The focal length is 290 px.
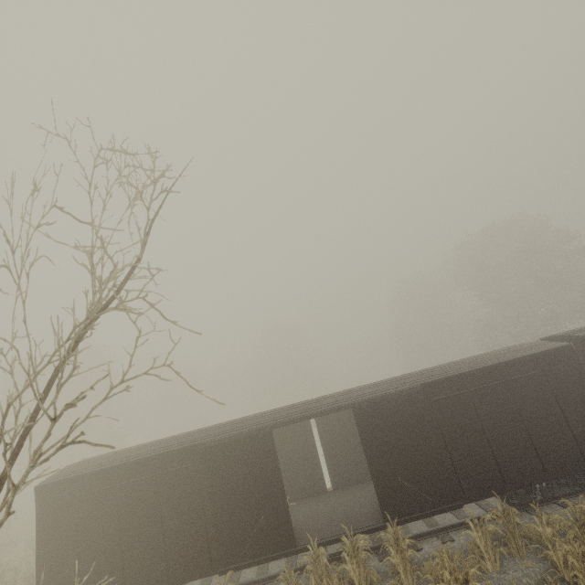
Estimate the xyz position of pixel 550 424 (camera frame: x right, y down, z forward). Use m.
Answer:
(8.35, 4.27, 9.46)

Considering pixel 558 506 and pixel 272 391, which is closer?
pixel 558 506

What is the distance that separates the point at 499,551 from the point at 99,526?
12.1 metres

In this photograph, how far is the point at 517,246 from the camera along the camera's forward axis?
3145 centimetres

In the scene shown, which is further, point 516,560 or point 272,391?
point 272,391

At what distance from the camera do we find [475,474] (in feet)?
30.1

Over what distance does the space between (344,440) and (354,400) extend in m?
3.83

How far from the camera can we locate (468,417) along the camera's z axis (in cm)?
961

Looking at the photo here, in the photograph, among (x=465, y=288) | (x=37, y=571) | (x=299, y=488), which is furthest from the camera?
(x=465, y=288)

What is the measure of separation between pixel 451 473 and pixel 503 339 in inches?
1280

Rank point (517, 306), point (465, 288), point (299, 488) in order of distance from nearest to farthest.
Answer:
point (299, 488) < point (517, 306) < point (465, 288)

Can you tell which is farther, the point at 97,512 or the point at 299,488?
the point at 299,488

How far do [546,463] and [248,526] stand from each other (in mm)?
9502

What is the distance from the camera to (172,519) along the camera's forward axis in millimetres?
9164

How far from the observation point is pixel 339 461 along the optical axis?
12.4 meters

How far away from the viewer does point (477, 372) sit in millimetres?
9922

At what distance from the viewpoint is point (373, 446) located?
9469 millimetres

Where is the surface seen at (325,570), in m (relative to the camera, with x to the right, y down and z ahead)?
(0.97, 8.06, 8.47)

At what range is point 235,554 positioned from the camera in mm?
8836
